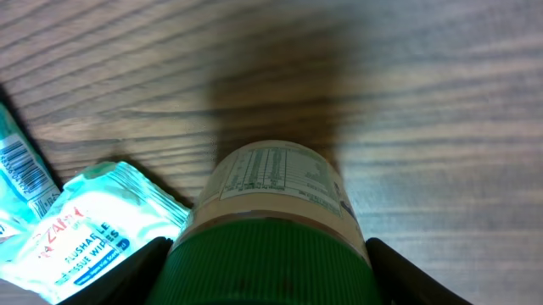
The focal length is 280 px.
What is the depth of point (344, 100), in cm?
11.7
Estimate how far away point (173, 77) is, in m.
0.12
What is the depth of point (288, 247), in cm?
6.7
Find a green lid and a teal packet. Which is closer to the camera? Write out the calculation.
Green lid: pixel (268, 261), depth ≈ 6.3 cm
Teal packet: pixel (29, 190), depth ≈ 13.8 cm
Compare the depths: 6.3 < 13.8
Closer: green lid
